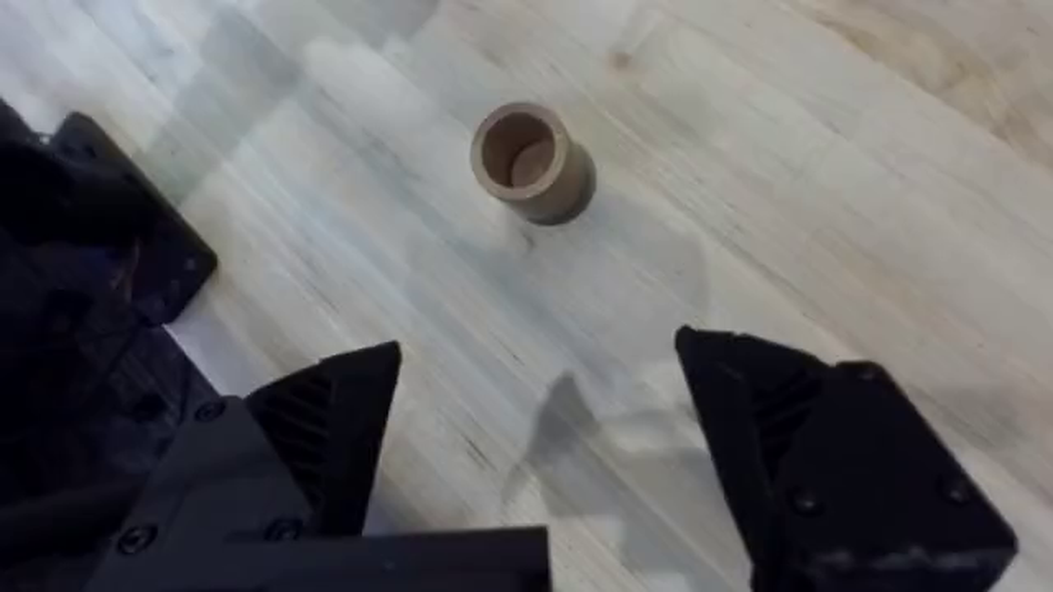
The brown cylindrical container at 547,175 appears at a camera distance of 0.336 metres.
For the brown cylindrical container at 547,175, the width is 0.052 metres.
Physically, the brown cylindrical container at 547,175 is about 0.082 metres in length.
